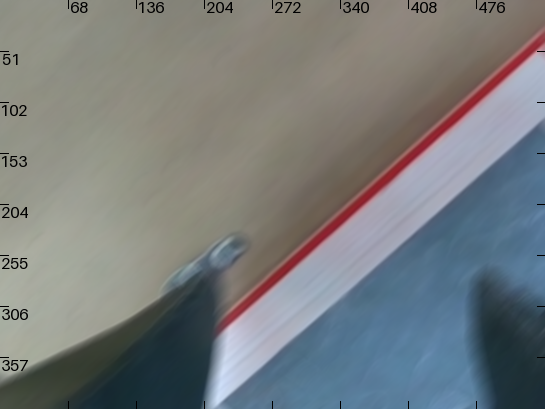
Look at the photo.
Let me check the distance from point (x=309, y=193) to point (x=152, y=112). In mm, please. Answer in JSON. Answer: {"estimate_mm": 45}
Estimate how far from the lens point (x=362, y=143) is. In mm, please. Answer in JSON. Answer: {"estimate_mm": 169}
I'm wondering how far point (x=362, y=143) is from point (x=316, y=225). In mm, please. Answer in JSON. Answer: {"estimate_mm": 26}
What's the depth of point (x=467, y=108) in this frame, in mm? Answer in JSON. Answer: {"estimate_mm": 164}
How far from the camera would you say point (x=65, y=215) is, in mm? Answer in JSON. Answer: {"estimate_mm": 171}
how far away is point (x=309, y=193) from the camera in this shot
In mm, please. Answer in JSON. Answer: {"estimate_mm": 172}
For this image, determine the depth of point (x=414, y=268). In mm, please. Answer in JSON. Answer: {"estimate_mm": 190}
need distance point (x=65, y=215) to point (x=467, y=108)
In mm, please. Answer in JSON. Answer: {"estimate_mm": 109}
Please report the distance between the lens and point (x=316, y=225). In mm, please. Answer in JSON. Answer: {"estimate_mm": 175}
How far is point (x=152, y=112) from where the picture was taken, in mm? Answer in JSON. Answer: {"estimate_mm": 164}
